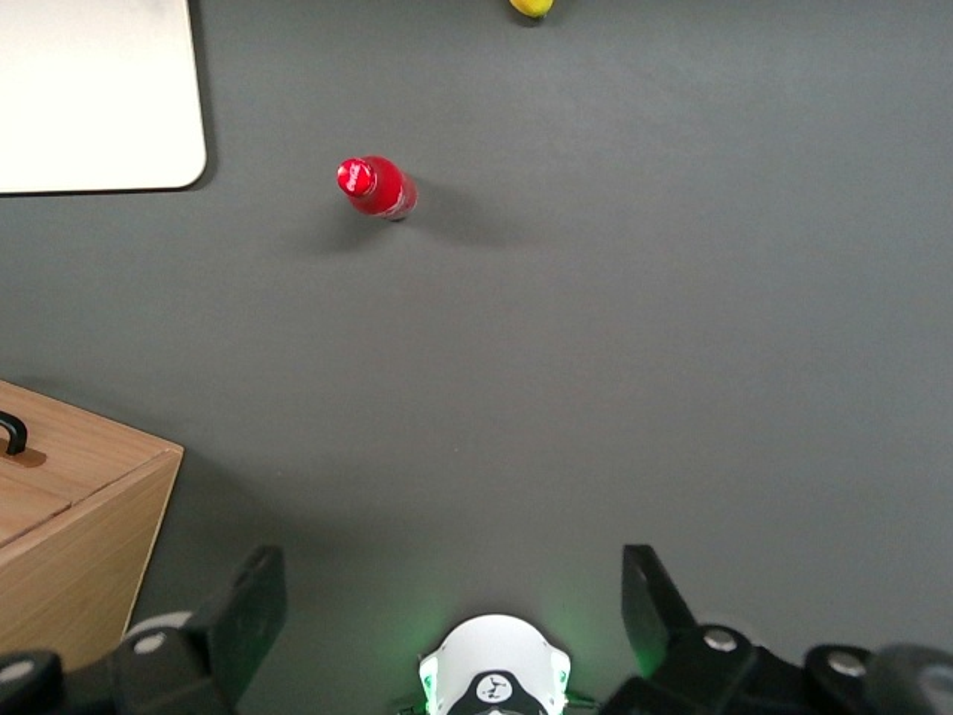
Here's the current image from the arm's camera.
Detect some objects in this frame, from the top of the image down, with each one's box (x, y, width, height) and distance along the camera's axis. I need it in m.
1. silver laptop: [0, 0, 205, 194]; 0.596 m
2. red bottle: [338, 156, 79, 64]; 0.474 m
3. wooden box: [0, 381, 183, 288]; 0.514 m

